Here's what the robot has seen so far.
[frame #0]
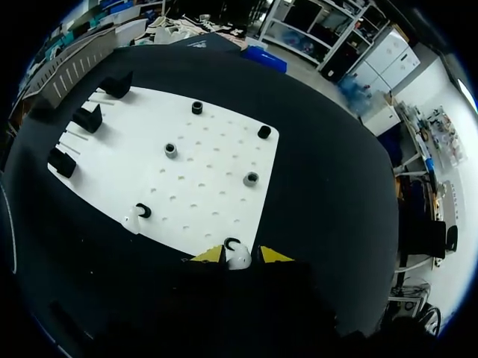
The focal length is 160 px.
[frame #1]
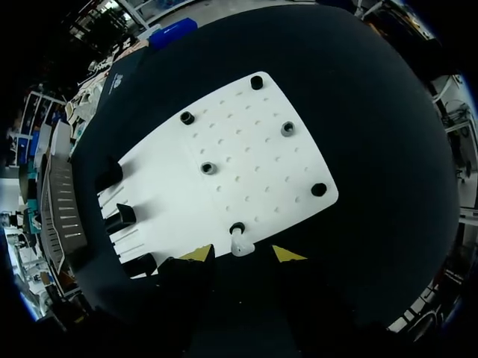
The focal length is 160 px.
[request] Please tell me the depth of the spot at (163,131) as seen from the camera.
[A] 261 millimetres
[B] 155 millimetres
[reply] [B] 155 millimetres
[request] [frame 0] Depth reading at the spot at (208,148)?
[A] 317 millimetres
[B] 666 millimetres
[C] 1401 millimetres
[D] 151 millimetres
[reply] [D] 151 millimetres
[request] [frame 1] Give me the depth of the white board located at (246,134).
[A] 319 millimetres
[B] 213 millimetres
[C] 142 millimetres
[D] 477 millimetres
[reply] [C] 142 millimetres
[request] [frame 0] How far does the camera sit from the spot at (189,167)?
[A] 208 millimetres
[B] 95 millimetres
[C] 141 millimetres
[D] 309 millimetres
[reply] [C] 141 millimetres
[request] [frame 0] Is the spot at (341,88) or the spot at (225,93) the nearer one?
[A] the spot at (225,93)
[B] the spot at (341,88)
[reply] [A] the spot at (225,93)
